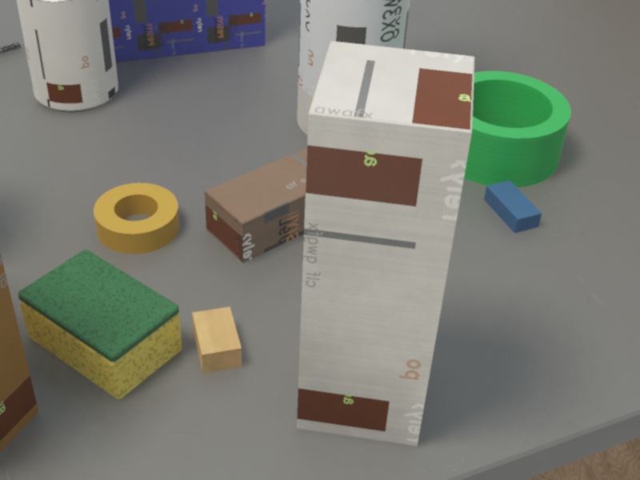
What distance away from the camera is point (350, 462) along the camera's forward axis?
0.526 metres

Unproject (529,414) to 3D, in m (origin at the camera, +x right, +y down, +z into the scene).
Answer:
(0.128, 0.107, 0.558)

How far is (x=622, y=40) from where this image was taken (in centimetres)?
94.8

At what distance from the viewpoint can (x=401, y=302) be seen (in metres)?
0.465

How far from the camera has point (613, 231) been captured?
700 mm

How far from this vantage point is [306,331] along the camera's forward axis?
1.604 feet

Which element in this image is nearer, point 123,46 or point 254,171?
point 254,171

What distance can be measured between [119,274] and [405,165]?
0.801 feet

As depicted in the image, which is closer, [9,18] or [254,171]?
[254,171]

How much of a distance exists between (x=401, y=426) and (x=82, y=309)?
0.673 feet

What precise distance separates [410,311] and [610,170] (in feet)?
1.209

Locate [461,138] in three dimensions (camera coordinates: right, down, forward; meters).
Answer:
(0.062, -0.044, 0.399)

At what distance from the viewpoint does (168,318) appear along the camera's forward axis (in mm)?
557

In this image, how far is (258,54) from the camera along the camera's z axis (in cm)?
89.4

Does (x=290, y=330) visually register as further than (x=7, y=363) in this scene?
Yes

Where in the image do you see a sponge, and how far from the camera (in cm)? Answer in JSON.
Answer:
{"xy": [102, 322], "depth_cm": 54.8}

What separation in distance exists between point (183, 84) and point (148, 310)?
342 millimetres

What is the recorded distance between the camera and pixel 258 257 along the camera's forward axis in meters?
0.661
